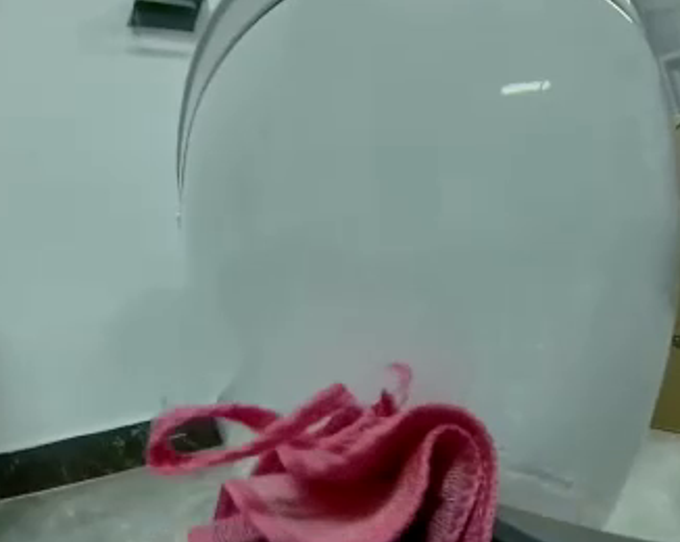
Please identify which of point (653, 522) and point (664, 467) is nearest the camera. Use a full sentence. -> Of point (653, 522) and point (664, 467), the one in front from the camera's view is point (653, 522).
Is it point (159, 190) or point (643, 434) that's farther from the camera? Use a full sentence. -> Of point (159, 190) and point (643, 434), the one with the larger depth is point (159, 190).
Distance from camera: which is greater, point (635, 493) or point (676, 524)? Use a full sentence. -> Comparing point (676, 524) and point (635, 493), the more distant object is point (635, 493).
